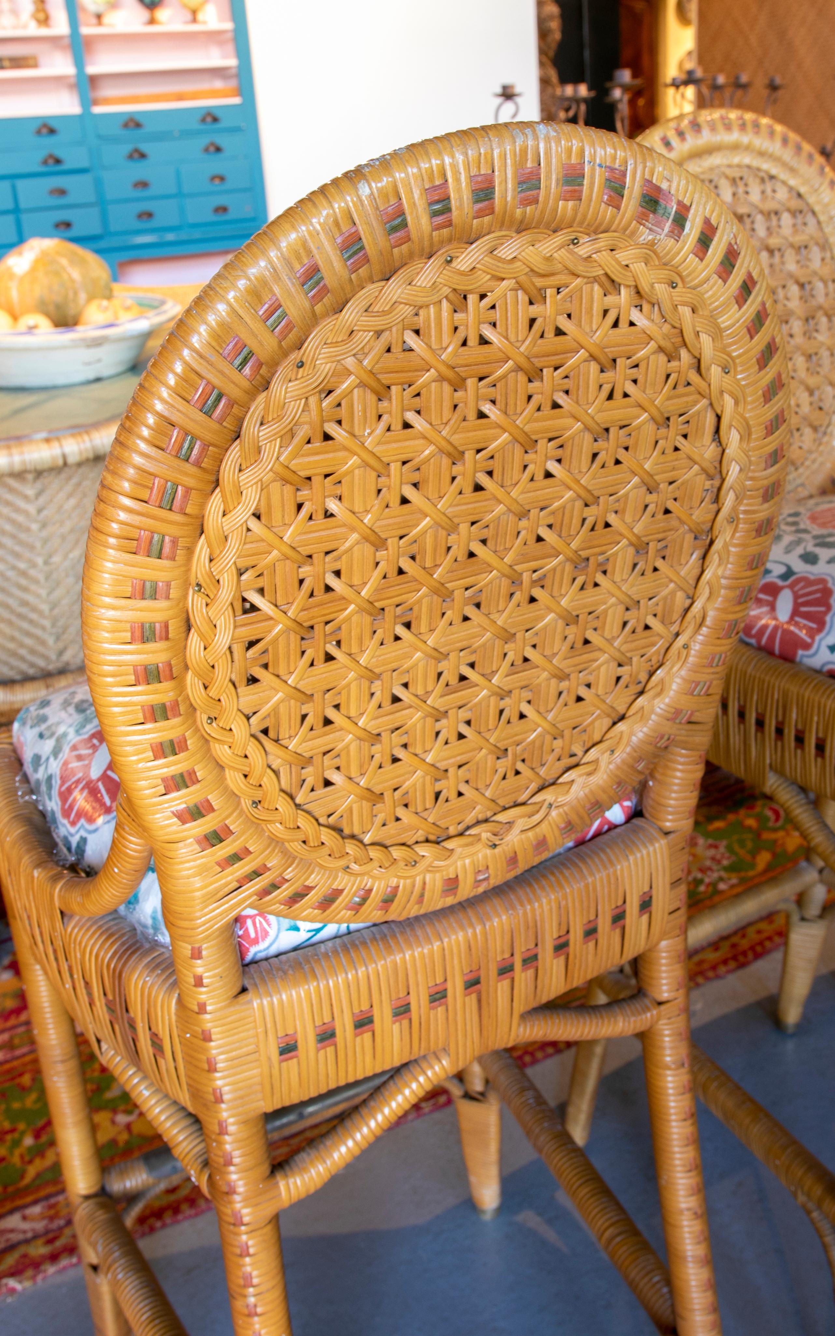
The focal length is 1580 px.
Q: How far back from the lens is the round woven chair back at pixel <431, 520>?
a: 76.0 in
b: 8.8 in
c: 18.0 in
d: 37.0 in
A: d
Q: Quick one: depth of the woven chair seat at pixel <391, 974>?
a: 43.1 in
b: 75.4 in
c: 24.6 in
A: a
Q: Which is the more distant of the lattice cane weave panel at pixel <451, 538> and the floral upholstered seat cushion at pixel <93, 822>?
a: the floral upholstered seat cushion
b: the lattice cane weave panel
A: a
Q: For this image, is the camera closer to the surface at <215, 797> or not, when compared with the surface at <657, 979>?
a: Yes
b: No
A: a
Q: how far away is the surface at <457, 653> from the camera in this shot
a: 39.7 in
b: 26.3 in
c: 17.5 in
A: a
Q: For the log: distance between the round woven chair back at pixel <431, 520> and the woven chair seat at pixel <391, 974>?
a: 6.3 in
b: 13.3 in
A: b
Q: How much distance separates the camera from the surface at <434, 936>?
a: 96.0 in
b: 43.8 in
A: b
